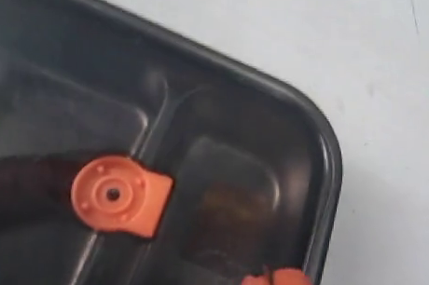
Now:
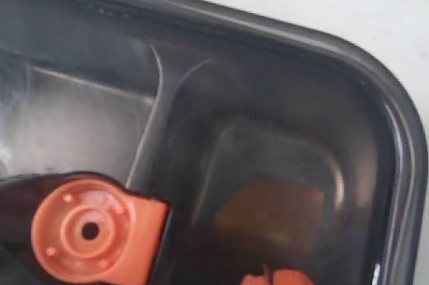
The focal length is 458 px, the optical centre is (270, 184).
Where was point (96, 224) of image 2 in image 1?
[118, 191]
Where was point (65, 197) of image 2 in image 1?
[98, 168]
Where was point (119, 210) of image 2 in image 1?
[137, 182]
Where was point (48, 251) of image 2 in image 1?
[83, 205]
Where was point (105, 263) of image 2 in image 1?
[125, 217]
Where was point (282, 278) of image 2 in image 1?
on the gripper
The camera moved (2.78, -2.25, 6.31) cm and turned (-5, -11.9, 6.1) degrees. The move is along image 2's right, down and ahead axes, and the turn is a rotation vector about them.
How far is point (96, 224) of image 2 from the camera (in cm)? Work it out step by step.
Match in image 1: (118, 191)
Lens distortion: small
With the camera's turn undone = (118, 191) rotated by (5, 11.9, -6.1) degrees = (217, 162)
Parallax in x = 217 - 96 = 121 px
Pixels from centre = 217 - 270 = -53 px
Depth = (focal length * move right - pixels from centre * move ahead) / parallax = (458 * 2.78 - (-53) * 6.31) / 121 = (1273.24 - (-334.43)) / 121 = 1607.67 / 121 = 13.3 cm
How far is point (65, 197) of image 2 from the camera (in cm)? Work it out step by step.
Match in image 1: (98, 168)
Lens distortion: small
With the camera's turn undone = (98, 168) rotated by (5, 11.9, -6.1) degrees = (197, 142)
Parallax in x = 197 - 65 = 132 px
Pixels from centre = 197 - 270 = -73 px
Depth = (focal length * move right - pixels from centre * move ahead) / parallax = (458 * 2.78 - (-73) * 6.31) / 132 = (1273.24 - (-460.63)) / 132 = 1733.87 / 132 = 13.1 cm
